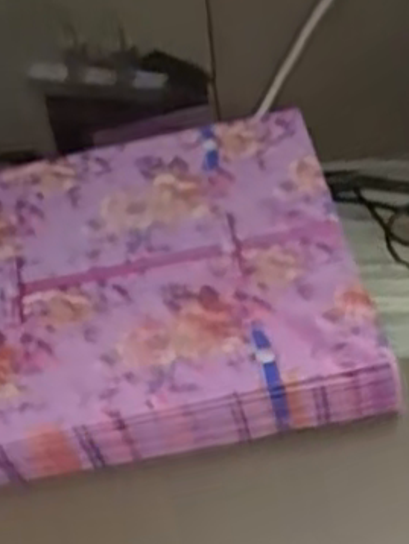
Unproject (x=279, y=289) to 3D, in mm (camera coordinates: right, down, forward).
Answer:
(50, 12, 691)

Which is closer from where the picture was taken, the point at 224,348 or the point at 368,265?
the point at 224,348

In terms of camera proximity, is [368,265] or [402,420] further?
[368,265]

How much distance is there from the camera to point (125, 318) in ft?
2.296

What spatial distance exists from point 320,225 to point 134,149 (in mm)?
180

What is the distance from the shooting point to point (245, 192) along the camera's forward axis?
778 mm

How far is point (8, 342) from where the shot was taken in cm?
71.2

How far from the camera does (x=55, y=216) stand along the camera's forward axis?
796mm

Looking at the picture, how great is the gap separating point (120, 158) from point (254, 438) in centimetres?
28.6

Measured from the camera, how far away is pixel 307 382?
626mm

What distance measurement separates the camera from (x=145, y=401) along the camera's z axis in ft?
2.067

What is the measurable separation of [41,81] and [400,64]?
122.4 cm

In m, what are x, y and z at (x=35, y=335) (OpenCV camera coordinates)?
(-0.116, 0.044, 0.712)

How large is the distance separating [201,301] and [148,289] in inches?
1.77

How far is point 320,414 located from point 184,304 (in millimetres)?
123

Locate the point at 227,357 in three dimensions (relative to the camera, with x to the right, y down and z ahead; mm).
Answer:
(14, 53, 633)

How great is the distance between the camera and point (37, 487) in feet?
2.093

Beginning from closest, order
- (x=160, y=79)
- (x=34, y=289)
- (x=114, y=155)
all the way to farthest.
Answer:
1. (x=34, y=289)
2. (x=114, y=155)
3. (x=160, y=79)

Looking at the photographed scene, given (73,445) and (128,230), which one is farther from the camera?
(128,230)

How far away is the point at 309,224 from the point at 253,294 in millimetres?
80

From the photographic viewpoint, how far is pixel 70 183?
81.4 centimetres

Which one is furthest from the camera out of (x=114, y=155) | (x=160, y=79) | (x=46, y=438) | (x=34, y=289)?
(x=160, y=79)

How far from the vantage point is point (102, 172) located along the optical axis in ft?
2.683
